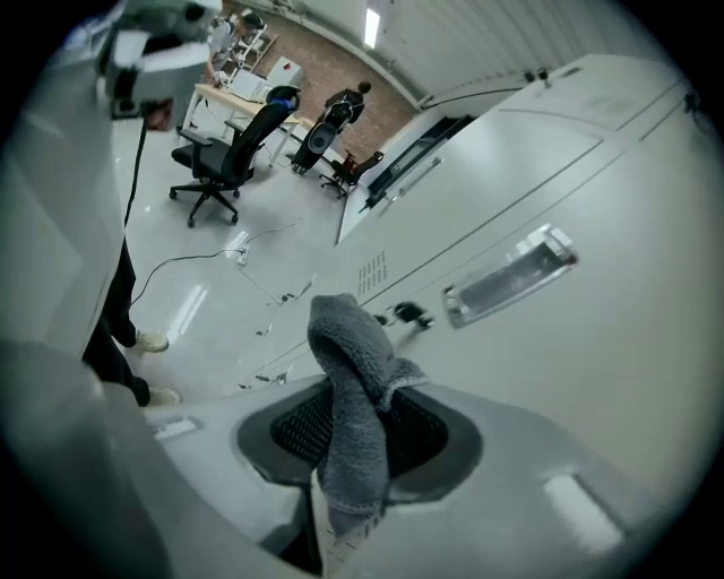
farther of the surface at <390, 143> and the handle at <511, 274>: The surface at <390, 143>
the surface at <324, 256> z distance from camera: 1.90m
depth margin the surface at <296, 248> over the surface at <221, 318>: 0.78m
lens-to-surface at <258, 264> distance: 1.26m
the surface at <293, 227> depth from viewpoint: 1.78m
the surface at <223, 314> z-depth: 0.90m
